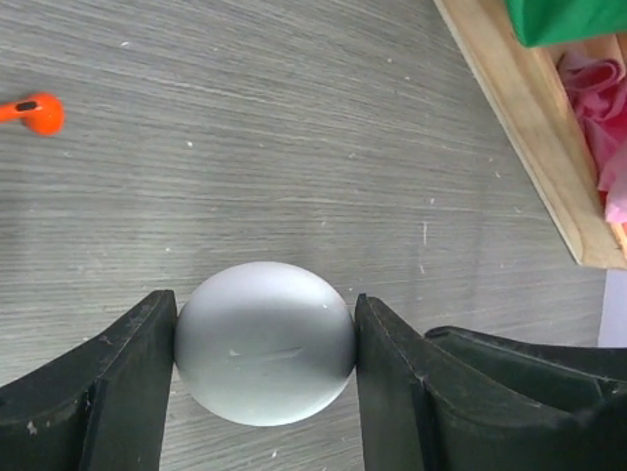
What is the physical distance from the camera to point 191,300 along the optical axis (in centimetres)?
14.0

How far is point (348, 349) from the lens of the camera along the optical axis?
140mm

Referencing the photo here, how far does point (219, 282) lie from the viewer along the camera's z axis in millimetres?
138

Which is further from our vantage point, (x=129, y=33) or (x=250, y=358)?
(x=129, y=33)

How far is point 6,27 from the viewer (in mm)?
198

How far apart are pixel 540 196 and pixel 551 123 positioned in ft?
0.351

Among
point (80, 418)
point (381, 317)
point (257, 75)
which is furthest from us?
point (257, 75)

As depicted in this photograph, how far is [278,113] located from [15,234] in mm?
151

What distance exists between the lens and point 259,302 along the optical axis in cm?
13.3

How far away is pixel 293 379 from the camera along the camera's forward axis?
13.6cm

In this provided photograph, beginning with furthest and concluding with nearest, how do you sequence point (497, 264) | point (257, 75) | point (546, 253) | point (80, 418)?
point (546, 253), point (497, 264), point (257, 75), point (80, 418)

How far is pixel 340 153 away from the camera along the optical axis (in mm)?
333

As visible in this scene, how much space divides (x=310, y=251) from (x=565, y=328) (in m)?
0.399

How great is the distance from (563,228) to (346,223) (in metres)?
0.310

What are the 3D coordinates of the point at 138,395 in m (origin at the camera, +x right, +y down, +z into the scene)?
(-0.035, 0.032, 0.103)

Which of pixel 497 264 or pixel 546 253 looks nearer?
pixel 497 264

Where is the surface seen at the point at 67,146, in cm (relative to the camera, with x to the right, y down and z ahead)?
(-10.4, -3.8, 21.8)

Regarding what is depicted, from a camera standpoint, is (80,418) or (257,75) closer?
(80,418)

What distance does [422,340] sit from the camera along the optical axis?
0.358ft

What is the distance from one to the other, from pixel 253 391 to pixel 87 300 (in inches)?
5.00

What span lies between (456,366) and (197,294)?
72mm

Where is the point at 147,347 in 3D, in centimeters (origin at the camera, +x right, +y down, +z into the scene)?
(-3.5, 2.4, 11.1)

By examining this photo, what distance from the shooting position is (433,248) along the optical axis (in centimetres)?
41.0
